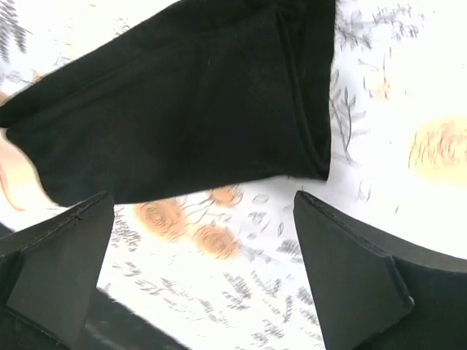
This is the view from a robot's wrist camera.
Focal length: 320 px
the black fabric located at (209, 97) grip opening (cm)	10.1
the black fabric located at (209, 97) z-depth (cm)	15.0
